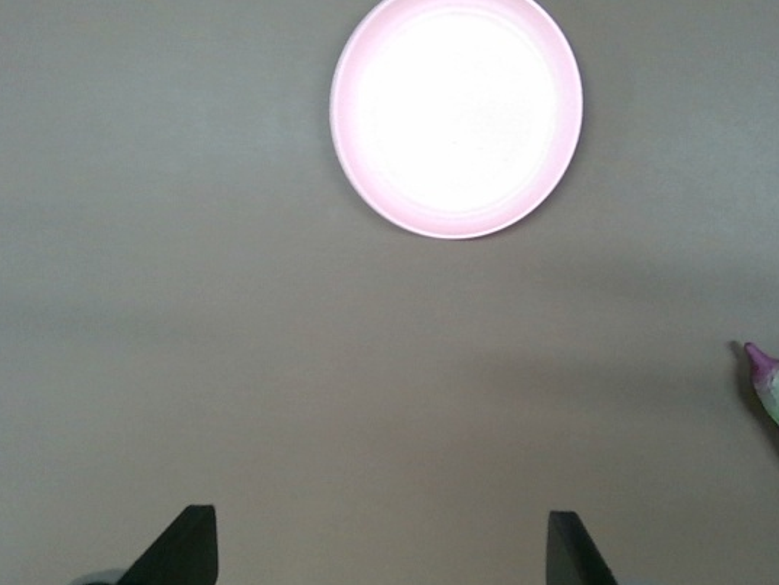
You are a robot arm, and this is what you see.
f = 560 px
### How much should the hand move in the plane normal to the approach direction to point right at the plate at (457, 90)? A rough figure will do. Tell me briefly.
4cm right and 23cm up, roughly.

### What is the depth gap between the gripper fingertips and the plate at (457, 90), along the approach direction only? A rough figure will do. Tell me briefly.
Around 32cm forward.

